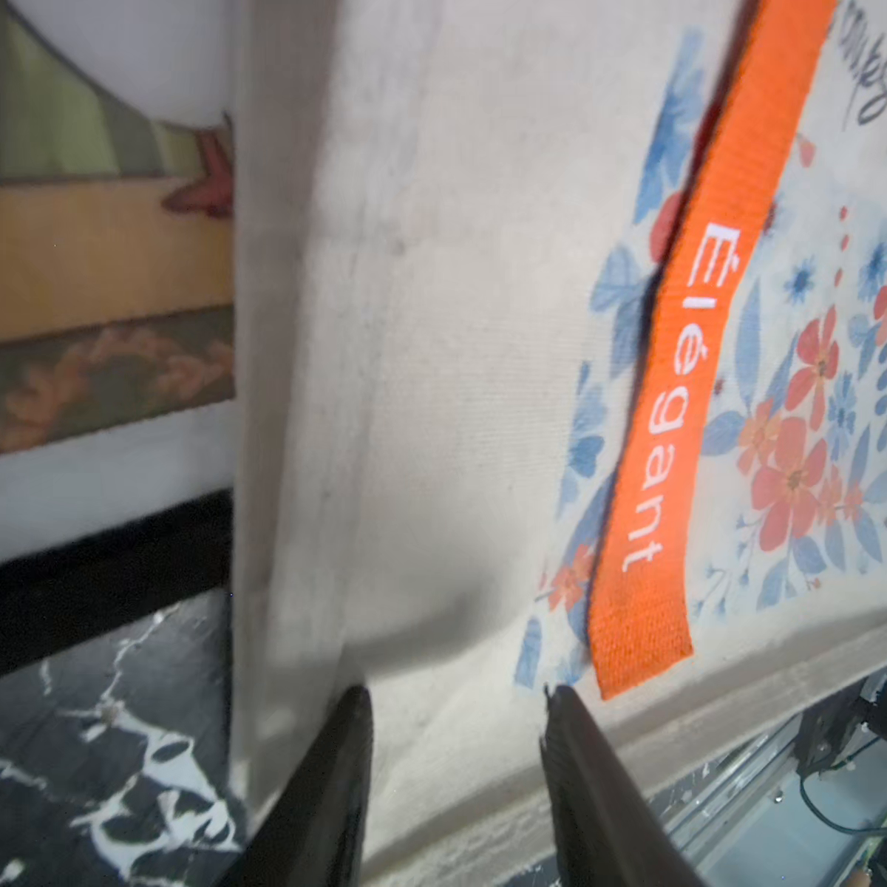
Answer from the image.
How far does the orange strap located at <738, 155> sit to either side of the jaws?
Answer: Right by 0.058 m.
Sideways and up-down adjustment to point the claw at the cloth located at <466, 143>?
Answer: Right by 0.000 m, up by 0.091 m.
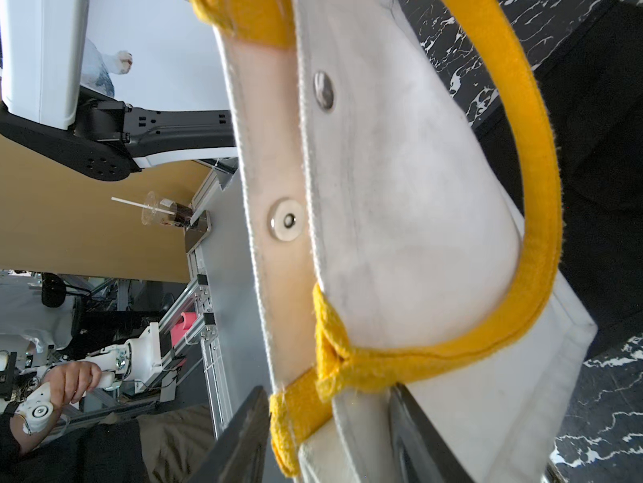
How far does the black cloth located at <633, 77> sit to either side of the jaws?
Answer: Right by 0.300 m.
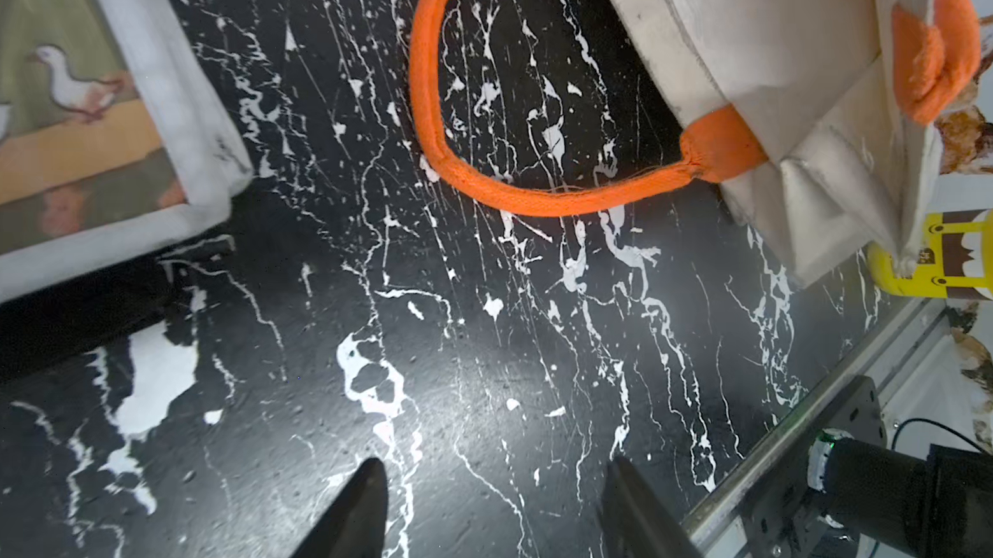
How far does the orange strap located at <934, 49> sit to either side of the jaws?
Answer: Right by 0.156 m.
